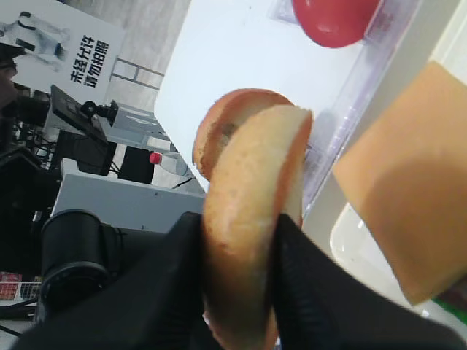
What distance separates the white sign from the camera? 240.1 centimetres.
